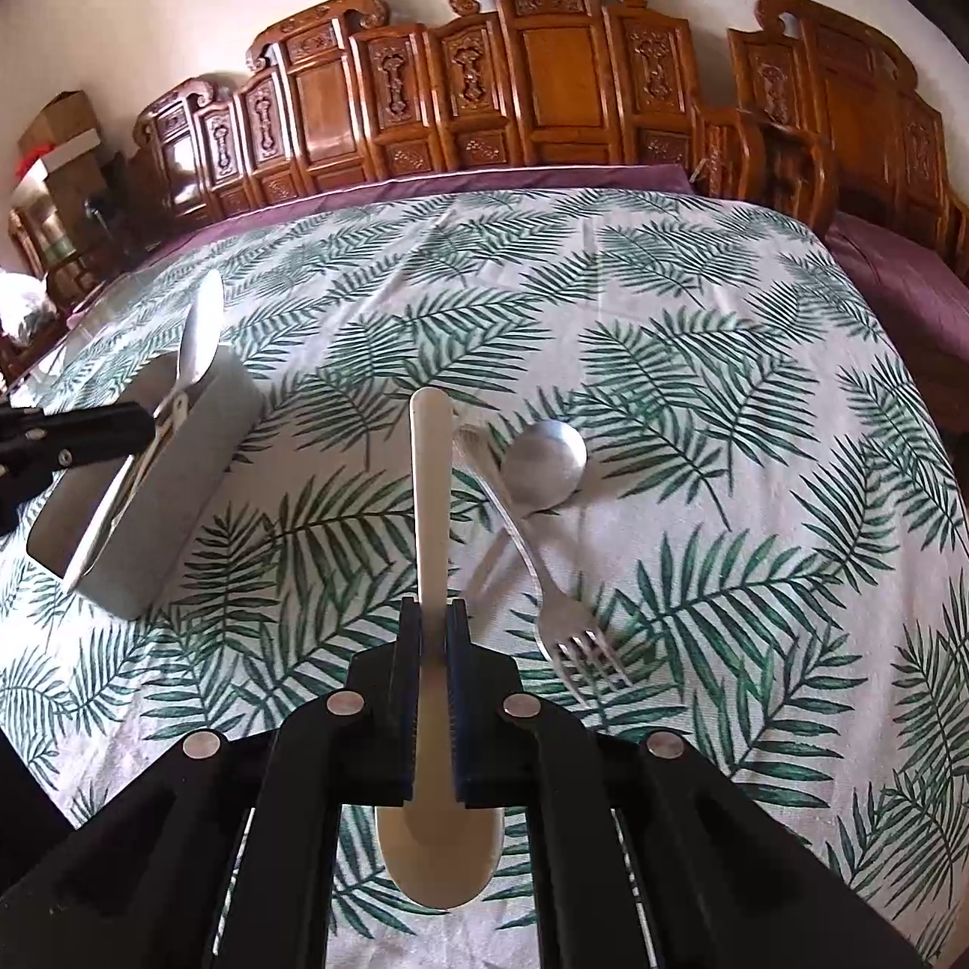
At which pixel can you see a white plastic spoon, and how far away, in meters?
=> (432, 490), 0.135 m
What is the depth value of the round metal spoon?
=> 0.232 m
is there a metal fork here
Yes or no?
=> Yes
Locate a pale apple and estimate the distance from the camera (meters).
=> I can't find the pale apple in this picture.
